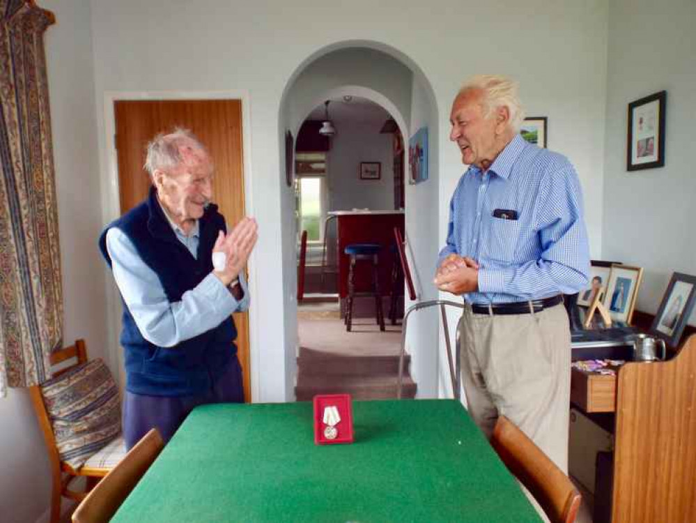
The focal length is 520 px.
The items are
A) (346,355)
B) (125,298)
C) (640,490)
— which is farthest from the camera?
(346,355)

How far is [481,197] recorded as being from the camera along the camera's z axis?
171 centimetres

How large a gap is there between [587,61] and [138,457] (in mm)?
2921

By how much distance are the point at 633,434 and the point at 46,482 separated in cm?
250

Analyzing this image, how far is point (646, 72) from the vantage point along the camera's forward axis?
250cm

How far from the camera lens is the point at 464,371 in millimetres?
1792

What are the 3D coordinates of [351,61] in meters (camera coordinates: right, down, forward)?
(0.03, -1.61, 4.20)

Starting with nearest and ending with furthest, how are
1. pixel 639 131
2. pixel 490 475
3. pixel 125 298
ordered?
pixel 490 475 < pixel 125 298 < pixel 639 131

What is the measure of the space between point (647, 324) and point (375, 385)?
1.99 m

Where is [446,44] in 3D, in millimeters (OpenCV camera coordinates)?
(544, -1201, 2881)

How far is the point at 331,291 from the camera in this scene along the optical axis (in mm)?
7980

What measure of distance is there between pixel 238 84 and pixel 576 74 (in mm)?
1885

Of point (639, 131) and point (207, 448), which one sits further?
point (639, 131)

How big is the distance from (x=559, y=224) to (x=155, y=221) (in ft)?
3.86

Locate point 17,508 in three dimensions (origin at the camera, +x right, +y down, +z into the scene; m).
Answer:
(-1.37, 1.02, 2.15)

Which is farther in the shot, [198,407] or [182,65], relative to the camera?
[182,65]

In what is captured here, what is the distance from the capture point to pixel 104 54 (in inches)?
113

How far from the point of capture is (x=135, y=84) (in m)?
2.91

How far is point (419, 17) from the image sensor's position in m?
2.87

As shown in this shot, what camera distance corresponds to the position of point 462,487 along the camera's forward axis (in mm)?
1062

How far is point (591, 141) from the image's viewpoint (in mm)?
2928

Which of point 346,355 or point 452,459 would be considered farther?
point 346,355

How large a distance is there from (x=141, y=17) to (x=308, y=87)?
160 centimetres
